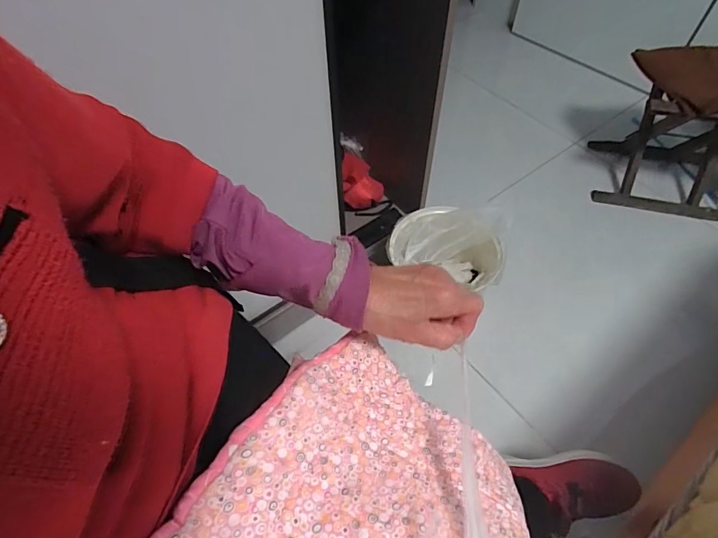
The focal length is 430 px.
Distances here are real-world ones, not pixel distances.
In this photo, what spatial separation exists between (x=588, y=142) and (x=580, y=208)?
29.1cm

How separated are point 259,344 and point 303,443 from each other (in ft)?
1.884

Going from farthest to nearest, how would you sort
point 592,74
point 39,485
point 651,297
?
1. point 592,74
2. point 651,297
3. point 39,485

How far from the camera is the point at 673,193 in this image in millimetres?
1210

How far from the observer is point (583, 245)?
45.72 inches

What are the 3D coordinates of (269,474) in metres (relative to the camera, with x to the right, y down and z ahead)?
(-0.055, 0.128, 0.267)

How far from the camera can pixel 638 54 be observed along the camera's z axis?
1065 millimetres

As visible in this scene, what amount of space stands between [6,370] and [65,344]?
0.079 ft

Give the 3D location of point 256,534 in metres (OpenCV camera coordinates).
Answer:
(-0.057, 0.152, 0.246)

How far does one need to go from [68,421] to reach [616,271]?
4.093 feet

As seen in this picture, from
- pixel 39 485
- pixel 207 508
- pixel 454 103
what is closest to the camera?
pixel 39 485

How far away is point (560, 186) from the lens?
124.9cm

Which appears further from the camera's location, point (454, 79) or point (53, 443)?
point (454, 79)

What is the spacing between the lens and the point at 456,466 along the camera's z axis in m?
0.339

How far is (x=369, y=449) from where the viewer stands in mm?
321

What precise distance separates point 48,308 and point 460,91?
68.42 inches

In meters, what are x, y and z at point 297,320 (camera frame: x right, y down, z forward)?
(-0.126, 0.107, 0.892)

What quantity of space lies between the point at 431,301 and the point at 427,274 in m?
0.022

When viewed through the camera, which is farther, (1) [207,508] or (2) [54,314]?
(1) [207,508]

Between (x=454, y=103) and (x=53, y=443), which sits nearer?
(x=53, y=443)

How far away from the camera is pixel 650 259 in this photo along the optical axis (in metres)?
1.103

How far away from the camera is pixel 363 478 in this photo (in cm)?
30.0

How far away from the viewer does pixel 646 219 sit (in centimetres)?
114.4
